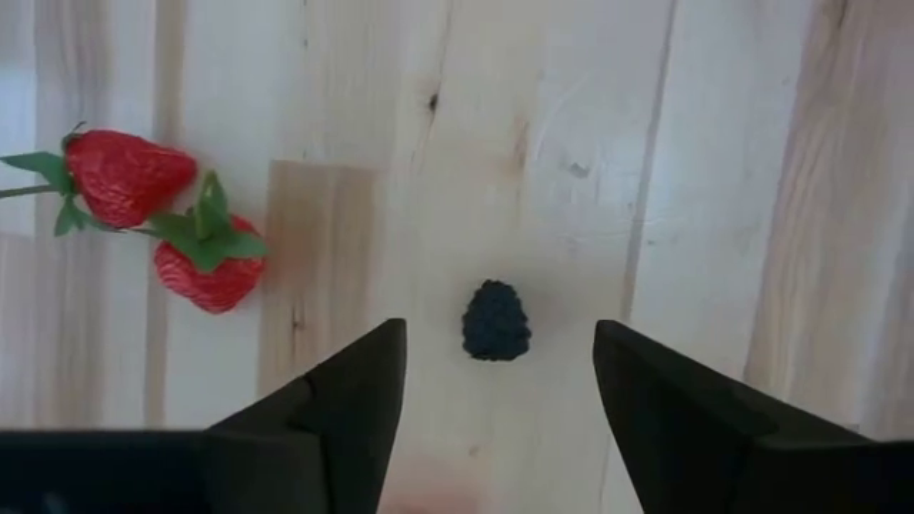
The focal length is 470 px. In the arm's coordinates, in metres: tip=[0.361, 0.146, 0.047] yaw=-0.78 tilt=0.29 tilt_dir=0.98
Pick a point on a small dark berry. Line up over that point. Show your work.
Small dark berry: pixel (497, 320)
Where the gripper would land: (499, 305)
Gap right in the picture ≈ 0.000 m
Gap up in the picture ≈ -0.004 m
Picture right, in the arm's axes = (cos(yaw), sin(yaw)) = (cos(-0.78), sin(-0.78)) = (0.711, -0.703)
Picture up, in the arm's axes = (-sin(yaw), cos(yaw)) = (0.703, 0.711)
Move = gap right × picture right + gap up × picture up = 0.000 × (0.711, -0.703) + (-0.004) × (0.703, 0.711) = (-0.003, -0.003) m
New position = tip + move = (0.361, 0.146) + (-0.003, -0.003) = (0.358, 0.143) m
Distance to move = √((-0.003)² + (-0.003)²) = 0.004 m
Already lined up (within 0.02 m)? 0.004 < 0.02, so yes
